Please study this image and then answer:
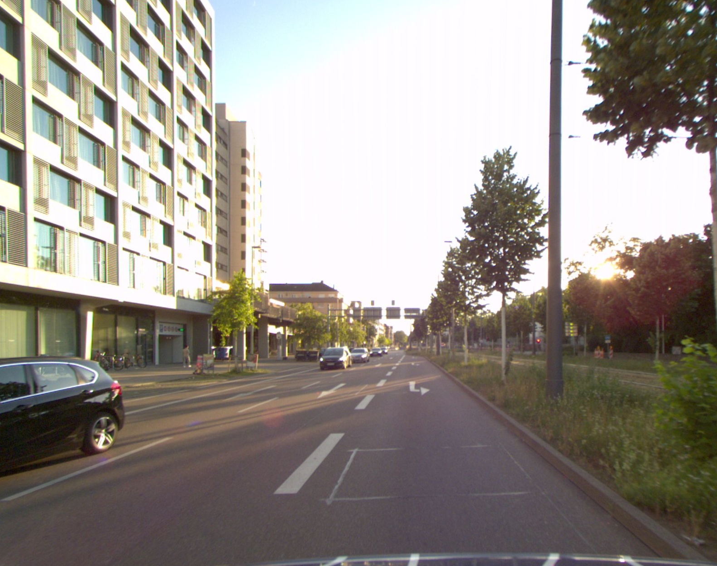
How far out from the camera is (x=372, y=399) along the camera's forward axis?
41.5 ft

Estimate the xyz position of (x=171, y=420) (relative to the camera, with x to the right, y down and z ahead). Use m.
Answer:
(-4.55, 3.48, 10.58)

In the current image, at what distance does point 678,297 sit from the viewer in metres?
20.3

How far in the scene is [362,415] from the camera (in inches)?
384

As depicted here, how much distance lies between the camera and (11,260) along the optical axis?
68.8ft

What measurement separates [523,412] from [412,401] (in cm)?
448

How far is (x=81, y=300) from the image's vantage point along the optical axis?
26692mm

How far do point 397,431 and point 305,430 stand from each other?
195 centimetres

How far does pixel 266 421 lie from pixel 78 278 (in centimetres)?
1971

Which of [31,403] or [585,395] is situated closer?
[31,403]

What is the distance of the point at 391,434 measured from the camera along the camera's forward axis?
747 centimetres

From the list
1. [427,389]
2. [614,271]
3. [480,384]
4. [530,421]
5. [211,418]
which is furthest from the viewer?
[614,271]

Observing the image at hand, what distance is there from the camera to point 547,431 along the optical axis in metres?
6.13

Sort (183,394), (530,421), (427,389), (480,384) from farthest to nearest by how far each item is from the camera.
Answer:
(183,394), (427,389), (480,384), (530,421)

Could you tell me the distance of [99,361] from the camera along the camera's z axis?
26438 millimetres

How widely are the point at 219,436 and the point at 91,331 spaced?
75.0ft

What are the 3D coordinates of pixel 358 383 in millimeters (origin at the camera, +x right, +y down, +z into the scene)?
(125, 4611, 18520)

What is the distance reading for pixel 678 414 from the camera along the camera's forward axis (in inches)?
133

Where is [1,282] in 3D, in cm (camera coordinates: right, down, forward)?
(-1479, 25, 1998)

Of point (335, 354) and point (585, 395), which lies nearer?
point (585, 395)

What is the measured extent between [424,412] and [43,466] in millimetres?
6935

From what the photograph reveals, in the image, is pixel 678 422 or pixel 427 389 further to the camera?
pixel 427 389

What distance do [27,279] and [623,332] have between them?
181ft
